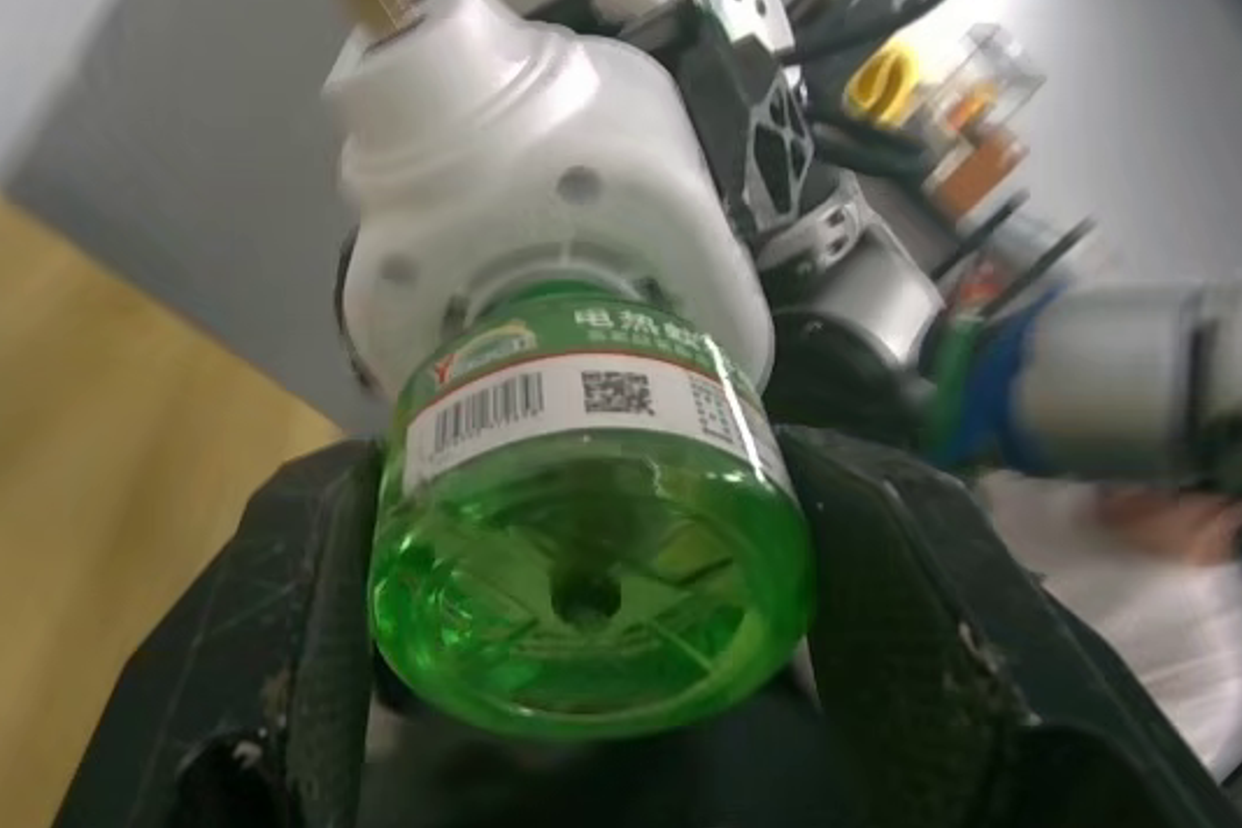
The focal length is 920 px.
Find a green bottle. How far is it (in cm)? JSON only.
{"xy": [594, 564], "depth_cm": 8.5}
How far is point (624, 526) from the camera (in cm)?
8.2
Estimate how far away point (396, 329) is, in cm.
11.9
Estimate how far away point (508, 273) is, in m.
0.11
